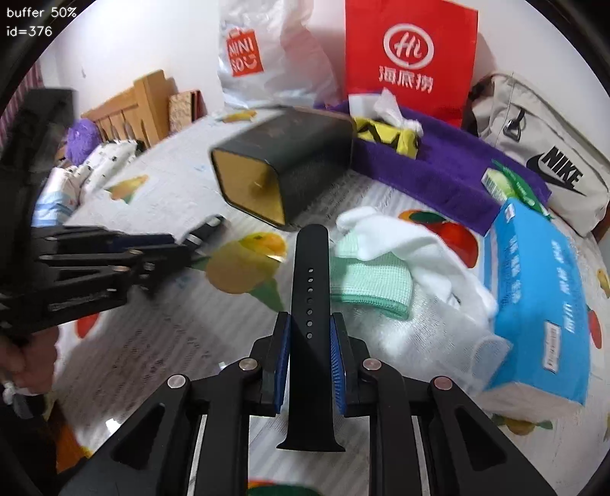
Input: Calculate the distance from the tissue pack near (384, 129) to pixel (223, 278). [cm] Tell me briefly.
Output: About 27.1 cm, straight-line.
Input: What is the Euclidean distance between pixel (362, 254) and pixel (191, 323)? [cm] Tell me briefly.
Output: ~12.0 cm
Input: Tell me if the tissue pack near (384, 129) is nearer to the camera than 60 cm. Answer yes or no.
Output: Yes
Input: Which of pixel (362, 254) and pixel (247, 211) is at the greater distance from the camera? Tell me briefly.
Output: Pixel (247, 211), by depth.
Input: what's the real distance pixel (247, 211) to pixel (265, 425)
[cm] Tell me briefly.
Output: Around 16.8 cm, point to point.
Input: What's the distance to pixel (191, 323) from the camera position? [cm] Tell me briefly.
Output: Looks like 13.8 cm.
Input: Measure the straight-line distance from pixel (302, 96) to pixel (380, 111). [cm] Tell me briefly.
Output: Close to 15.9 cm.
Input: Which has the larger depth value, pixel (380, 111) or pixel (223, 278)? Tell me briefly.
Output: It's pixel (380, 111).
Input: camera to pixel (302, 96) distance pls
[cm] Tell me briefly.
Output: 35.2 cm or so.
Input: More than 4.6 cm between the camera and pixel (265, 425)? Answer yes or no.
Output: Yes
